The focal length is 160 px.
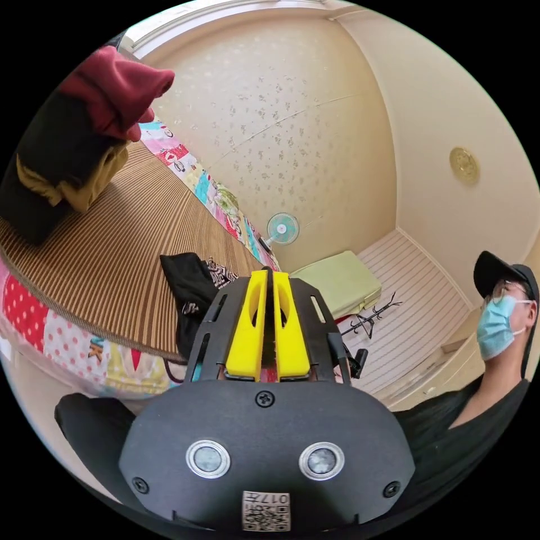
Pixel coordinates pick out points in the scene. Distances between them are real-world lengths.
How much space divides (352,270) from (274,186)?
6.241ft

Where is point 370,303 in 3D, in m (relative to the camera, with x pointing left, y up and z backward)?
(-1.738, -0.513, -2.489)

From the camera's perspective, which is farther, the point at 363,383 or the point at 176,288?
the point at 363,383

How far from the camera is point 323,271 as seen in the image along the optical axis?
2772mm

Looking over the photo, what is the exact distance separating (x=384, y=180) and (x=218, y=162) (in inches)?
100.04

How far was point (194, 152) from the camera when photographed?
1.282 meters

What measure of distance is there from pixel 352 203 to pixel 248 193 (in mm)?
1613

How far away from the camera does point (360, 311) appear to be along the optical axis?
8.304ft

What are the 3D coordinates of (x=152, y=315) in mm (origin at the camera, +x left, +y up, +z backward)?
(272, -93, -290)

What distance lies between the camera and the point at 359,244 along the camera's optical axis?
2895mm

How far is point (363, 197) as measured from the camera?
2.161 metres

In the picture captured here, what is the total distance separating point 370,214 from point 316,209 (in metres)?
1.153

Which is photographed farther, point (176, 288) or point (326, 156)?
point (326, 156)

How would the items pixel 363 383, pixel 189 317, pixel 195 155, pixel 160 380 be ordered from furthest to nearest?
pixel 363 383 → pixel 195 155 → pixel 189 317 → pixel 160 380

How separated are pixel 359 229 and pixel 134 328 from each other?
3.179m

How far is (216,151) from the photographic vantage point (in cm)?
134.2

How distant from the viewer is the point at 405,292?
2.256m

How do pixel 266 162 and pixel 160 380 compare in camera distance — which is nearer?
pixel 160 380

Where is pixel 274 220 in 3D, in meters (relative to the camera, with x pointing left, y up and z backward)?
(-0.021, 0.666, -1.911)

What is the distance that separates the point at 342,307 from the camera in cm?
237.0

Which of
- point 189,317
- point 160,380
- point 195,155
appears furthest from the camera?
point 195,155

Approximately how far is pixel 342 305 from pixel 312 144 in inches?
90.68

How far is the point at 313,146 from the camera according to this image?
4.965 ft
